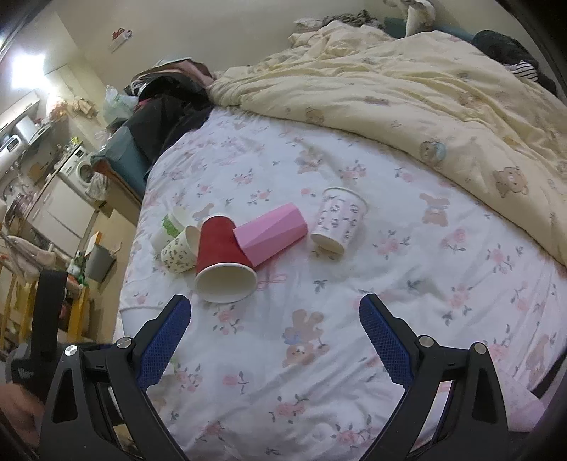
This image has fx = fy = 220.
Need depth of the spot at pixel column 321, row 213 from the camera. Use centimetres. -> 27.9 centimetres
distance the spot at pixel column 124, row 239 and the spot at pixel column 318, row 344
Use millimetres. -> 1692 millimetres
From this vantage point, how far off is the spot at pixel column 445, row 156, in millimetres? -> 252 millimetres
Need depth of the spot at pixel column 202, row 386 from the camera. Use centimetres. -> 23.6 centimetres
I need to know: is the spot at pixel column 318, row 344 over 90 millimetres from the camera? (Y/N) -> Y
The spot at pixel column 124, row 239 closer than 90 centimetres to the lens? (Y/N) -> N
